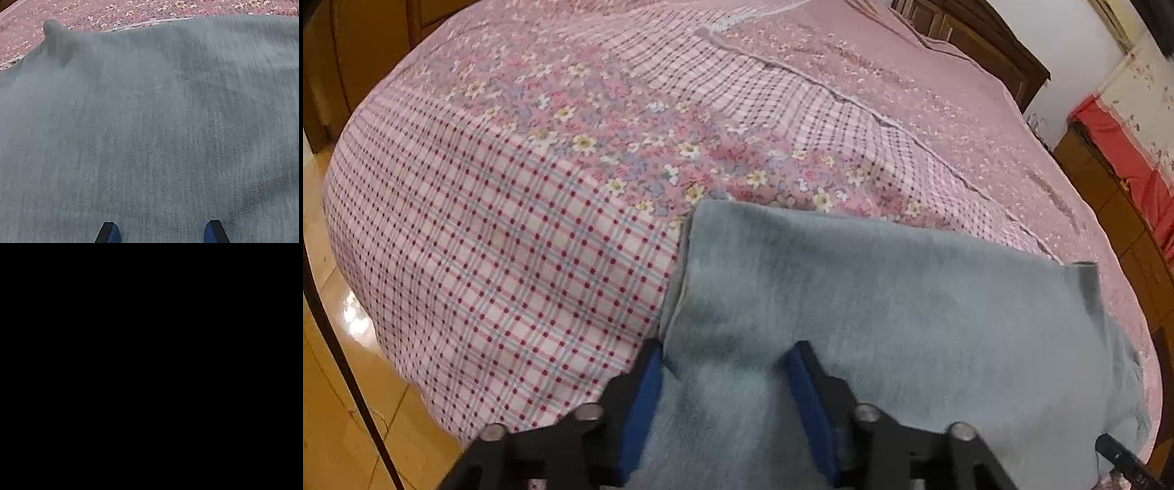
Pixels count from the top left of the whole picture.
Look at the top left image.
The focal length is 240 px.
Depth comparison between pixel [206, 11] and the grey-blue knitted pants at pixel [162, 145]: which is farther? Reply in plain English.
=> Between the grey-blue knitted pants at pixel [162, 145] and pixel [206, 11], the one that lies farther from the camera is pixel [206, 11].
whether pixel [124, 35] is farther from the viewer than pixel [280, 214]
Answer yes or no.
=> Yes.
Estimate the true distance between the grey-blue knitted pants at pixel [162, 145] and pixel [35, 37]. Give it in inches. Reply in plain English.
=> From the grey-blue knitted pants at pixel [162, 145] to pixel [35, 37] it is 9.7 inches.
